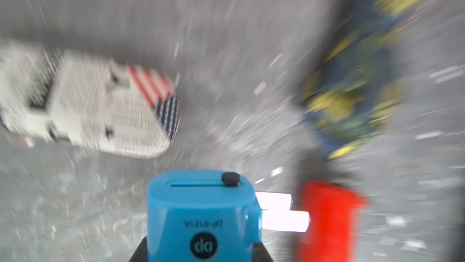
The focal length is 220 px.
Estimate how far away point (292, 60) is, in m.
0.192
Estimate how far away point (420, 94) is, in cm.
19.2
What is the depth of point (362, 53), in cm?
15.9
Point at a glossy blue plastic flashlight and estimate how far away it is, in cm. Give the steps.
Location: (204, 209)
Endpoints: (148, 251), (252, 251)
Apparent size = 252 - 148 = 104 px
Actual size: about 3.1 cm
Distance from the camera = focal length * actual size / apparent size = 220 * 3.1 / 104 = 6.6 cm
